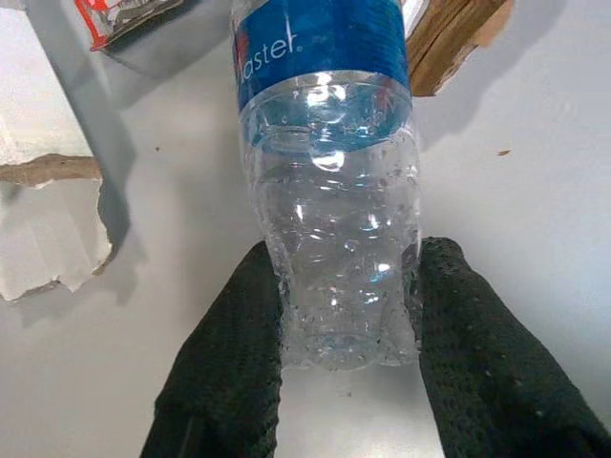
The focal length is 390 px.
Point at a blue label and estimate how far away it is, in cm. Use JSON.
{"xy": [291, 38], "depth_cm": 8.1}
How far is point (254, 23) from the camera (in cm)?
8.6
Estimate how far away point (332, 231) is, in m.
0.084
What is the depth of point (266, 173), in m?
0.086
